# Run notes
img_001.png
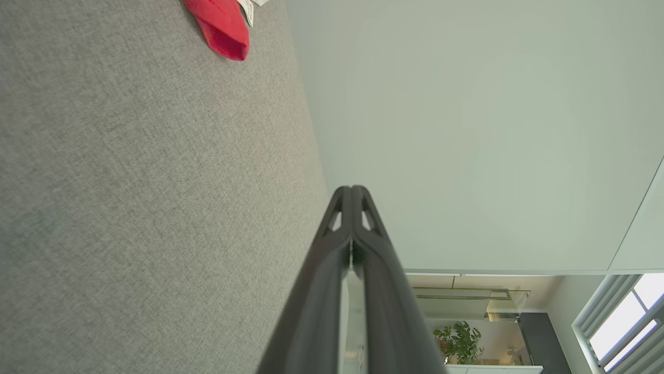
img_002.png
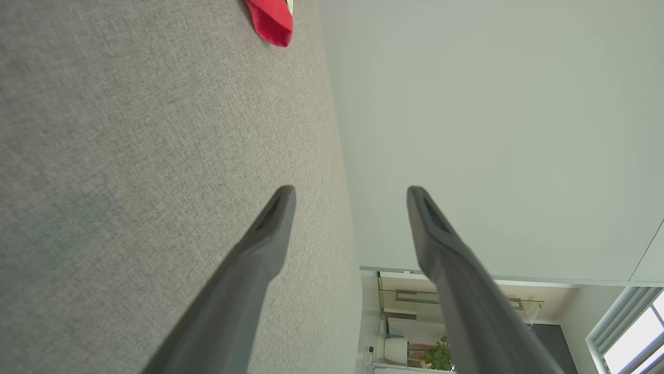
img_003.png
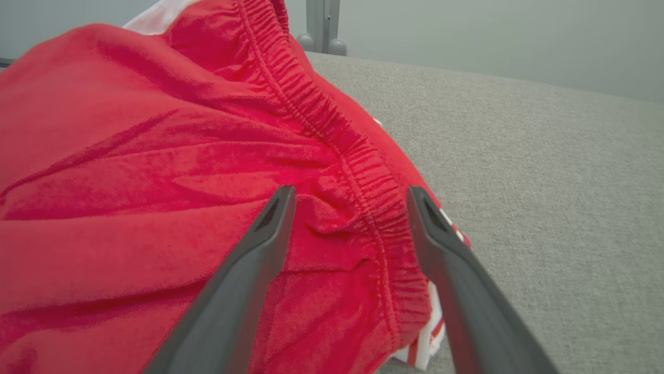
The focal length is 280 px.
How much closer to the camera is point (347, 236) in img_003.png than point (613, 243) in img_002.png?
59.9 cm.
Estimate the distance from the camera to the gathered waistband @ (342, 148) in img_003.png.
12.7 cm.
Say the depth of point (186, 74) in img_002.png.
13.8 cm.
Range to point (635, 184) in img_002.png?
63.3 cm.
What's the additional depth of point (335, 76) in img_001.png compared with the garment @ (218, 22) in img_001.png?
49.4 cm.
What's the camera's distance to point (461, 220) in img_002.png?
81.1 cm.
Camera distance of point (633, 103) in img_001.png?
56.5 cm.
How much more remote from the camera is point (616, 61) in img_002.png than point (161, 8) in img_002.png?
39.8 cm.
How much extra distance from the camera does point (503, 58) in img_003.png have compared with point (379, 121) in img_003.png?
30.4 cm.
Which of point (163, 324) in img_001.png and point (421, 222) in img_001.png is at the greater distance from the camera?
Point (421, 222) in img_001.png.
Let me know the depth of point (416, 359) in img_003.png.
11.6 cm.
